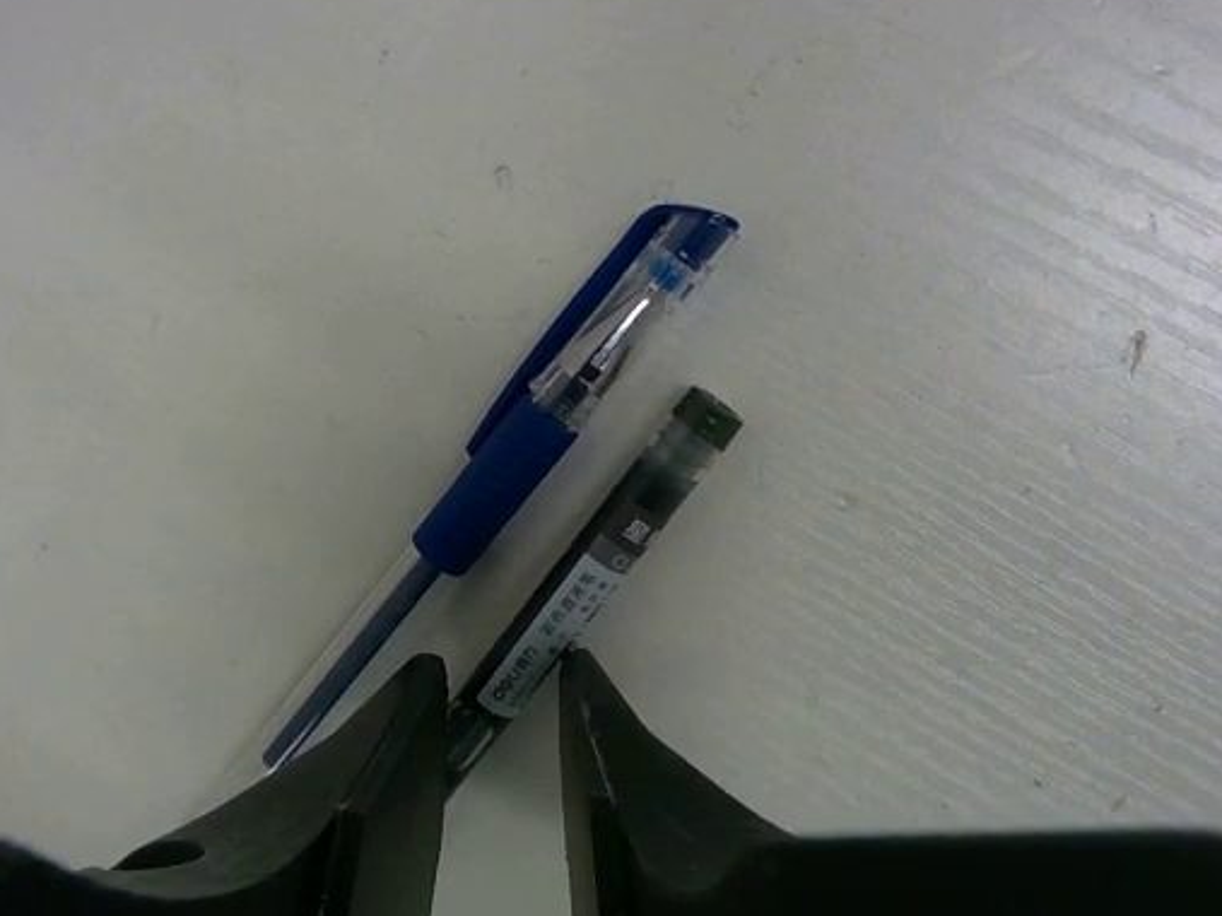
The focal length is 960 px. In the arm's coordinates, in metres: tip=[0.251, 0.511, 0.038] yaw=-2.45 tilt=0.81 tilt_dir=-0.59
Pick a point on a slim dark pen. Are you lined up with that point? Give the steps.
Slim dark pen: pixel (702, 427)
Going straight down, the gripper lands at: (503, 672)
Gap right in the image ≈ 0.030 m
Gap up in the image ≈ 0.038 m
Image right, in the arm's axes = (cos(yaw), sin(yaw)) = (cos(-2.45), sin(-2.45)) = (-0.770, -0.638)
Image up, in the arm's axes = (-sin(yaw), cos(yaw)) = (0.638, -0.770)
Move = gap right × image right + gap up × image up = 0.030 × (-0.770, -0.638) + 0.038 × (0.638, -0.770) = (0.001, -0.048) m
Target = tip + move = (0.251, 0.511) + (0.001, -0.048) = (0.252, 0.463) m
Distance to move = √(0.001² + (-0.048)²) = 0.048 m
Lined up (within 0.02 m)? 0.048 ≥ 0.02, so no
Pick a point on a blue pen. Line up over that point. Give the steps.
Blue pen: pixel (668, 247)
Going straight down, the gripper lands at: (503, 672)
Gap right in the image ≈ 0.025 m
Gap up in the image ≈ 0.062 m
Image right, in the arm's axes = (cos(yaw), sin(yaw)) = (cos(-2.45), sin(-2.45)) = (-0.770, -0.638)
Image up, in the arm's axes = (-sin(yaw), cos(yaw)) = (0.638, -0.770)
Move = gap right × image right + gap up × image up = 0.025 × (-0.770, -0.638) + 0.062 × (0.638, -0.770) = (0.020, -0.064) m
Target = tip + move = (0.251, 0.511) + (0.020, -0.064) = (0.271, 0.447) m
Distance to move = √(0.020² + (-0.064)²) = 0.067 m
Lined up already (within 0.02 m)? 0.067 ≥ 0.02, so no
